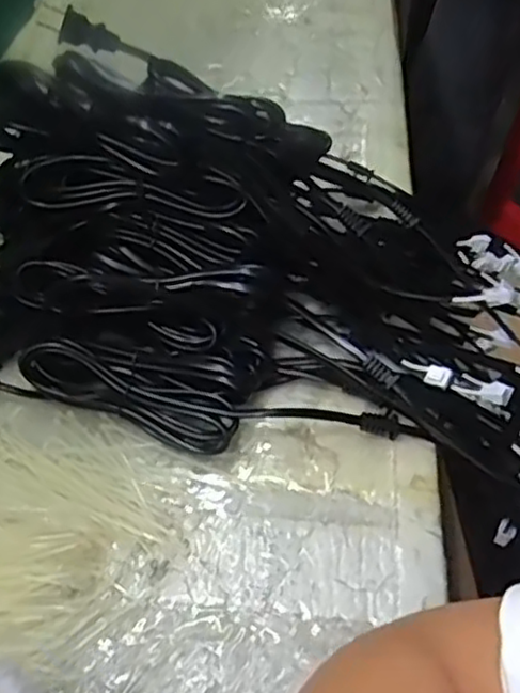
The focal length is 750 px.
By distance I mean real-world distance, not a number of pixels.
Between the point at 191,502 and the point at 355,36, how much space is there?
0.568 meters

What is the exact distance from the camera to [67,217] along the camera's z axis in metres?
0.500

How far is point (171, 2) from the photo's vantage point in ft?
2.794

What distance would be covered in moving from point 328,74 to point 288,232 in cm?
33.8

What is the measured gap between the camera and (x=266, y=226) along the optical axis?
48.5cm

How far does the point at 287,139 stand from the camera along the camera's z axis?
21.06 inches

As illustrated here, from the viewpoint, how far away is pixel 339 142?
2.262 feet

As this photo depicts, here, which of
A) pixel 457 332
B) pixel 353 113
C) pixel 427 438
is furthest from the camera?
pixel 353 113

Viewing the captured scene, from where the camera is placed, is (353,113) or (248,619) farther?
(353,113)

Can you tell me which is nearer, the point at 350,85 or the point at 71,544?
the point at 71,544

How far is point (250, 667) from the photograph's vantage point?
382 mm

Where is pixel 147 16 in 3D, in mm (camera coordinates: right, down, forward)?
(-128, -377, 846)

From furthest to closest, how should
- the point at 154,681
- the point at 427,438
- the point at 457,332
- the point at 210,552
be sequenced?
the point at 457,332, the point at 427,438, the point at 210,552, the point at 154,681

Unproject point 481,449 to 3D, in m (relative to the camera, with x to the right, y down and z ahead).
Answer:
(0.143, 0.066, 0.496)

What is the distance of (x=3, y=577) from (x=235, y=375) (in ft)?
0.571

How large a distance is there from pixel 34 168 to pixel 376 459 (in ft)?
0.929

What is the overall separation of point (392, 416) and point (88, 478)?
18.8 centimetres

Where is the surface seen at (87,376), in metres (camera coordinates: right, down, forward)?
(-0.110, 0.019, 0.476)

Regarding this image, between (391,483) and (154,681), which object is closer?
(154,681)

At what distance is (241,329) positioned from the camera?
0.487m

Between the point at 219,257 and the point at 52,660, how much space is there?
25.2 centimetres

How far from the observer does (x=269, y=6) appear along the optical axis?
0.857 m

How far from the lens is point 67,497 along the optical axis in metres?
0.436
